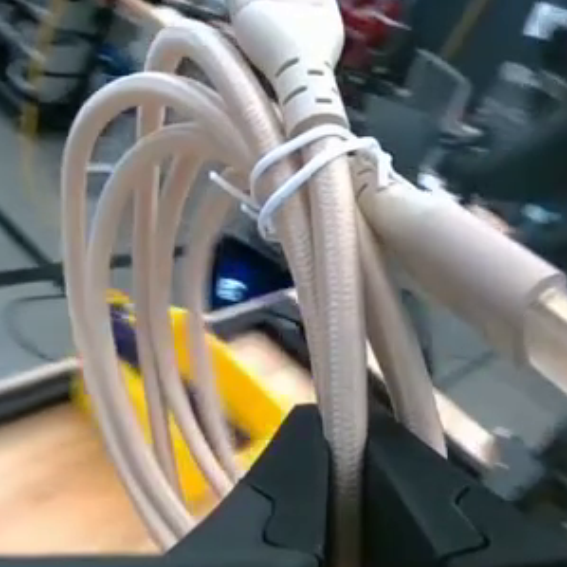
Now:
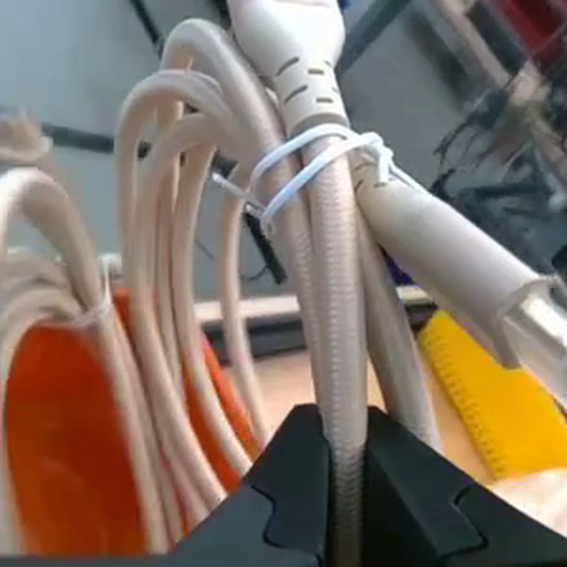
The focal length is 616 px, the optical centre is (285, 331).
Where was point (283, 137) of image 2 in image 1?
moved
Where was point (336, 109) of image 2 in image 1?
moved
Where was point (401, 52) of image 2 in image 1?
hidden
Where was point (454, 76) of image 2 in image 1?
hidden
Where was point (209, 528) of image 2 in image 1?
on the gripper
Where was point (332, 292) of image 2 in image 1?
moved
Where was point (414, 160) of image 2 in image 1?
hidden
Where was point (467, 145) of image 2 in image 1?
hidden
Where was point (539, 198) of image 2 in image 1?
hidden
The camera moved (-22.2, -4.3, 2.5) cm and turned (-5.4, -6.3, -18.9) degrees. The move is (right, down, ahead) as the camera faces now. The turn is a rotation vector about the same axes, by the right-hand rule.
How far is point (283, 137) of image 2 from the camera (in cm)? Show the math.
Same point in image 1: it moved, so can't triangulate
Depth by eye ≈ 9.9 cm
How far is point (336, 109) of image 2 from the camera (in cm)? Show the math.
Same point in image 1: it moved, so can't triangulate
Depth by eye ≈ 9.7 cm
